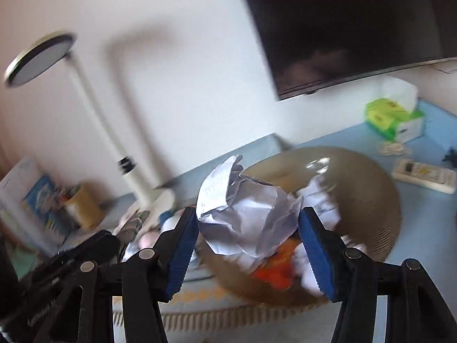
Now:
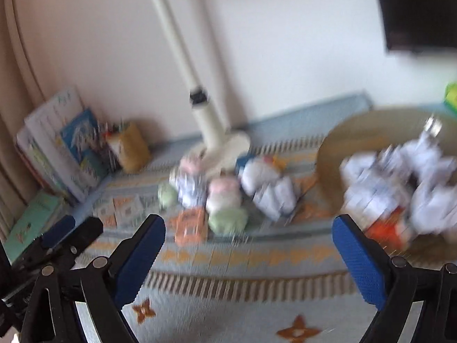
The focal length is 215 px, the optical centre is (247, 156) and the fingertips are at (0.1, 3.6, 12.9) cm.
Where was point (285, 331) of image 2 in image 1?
out of view
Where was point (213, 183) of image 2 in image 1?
[144, 238]
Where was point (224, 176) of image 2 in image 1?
[151, 230]
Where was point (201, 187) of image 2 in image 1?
[136, 242]
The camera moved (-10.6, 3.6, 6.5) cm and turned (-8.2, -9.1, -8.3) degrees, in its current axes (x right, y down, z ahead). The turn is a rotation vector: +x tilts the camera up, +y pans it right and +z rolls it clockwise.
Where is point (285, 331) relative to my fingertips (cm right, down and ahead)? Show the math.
Same point in image 1: out of view, so can't triangulate
Depth: about 16.2 cm
Right of the camera: about 3.9 cm
Down from the camera: about 17.9 cm
From the fingertips = (right, down, depth) - fingertips = (3.9, 17.9, 16.2) - (0.1, 3.6, 12.9) = (3.8, 14.3, 3.3) cm
If I closed now, would that point be between the fingertips? no
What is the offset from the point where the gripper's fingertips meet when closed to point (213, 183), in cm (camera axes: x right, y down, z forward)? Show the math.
Same point in image 1: (144, 238)
Lens distortion: too large to triangulate
Depth: about 34.3 cm
Right of the camera = (x - centre x) * depth / focal length = (213 - 247) * 34.3 / 215 = -5.4 cm
Down from the camera = (y - centre y) * depth / focal length = (183 - 156) * 34.3 / 215 = 4.3 cm
From the fingertips = (right, down, depth) - fingertips = (-5.4, 4.3, 34.3) - (0.1, 3.6, 12.9) = (-5.5, 0.7, 21.4) cm
If I closed now, would that point be between the fingertips? no
